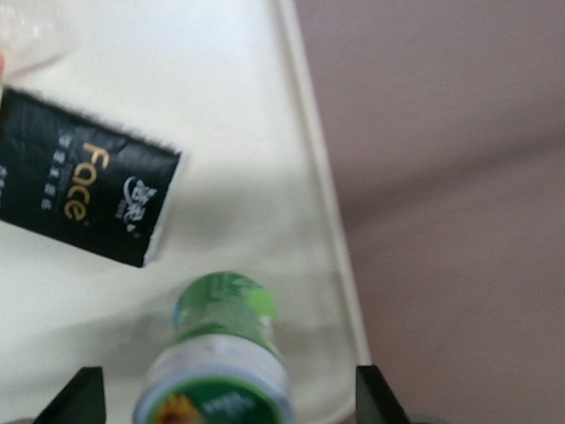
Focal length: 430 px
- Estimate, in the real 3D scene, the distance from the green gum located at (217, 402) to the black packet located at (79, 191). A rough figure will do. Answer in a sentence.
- The vector from the green gum located at (217, 402) to the black packet located at (79, 191) has a length of 10 cm.
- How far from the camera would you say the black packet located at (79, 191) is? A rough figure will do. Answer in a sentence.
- From where the picture was taken, the black packet located at (79, 191) is about 17 cm away.
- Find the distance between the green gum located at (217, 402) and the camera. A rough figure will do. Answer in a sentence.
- Looking through the camera, the green gum located at (217, 402) is about 13 cm away.
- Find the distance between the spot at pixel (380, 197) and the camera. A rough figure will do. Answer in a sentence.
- The camera's distance to the spot at pixel (380, 197) comes out to 21 cm.
